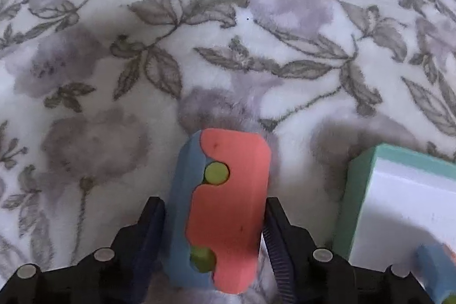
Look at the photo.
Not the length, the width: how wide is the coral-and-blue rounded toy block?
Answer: 4.2 centimetres
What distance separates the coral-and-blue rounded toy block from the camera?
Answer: 10.5 centimetres
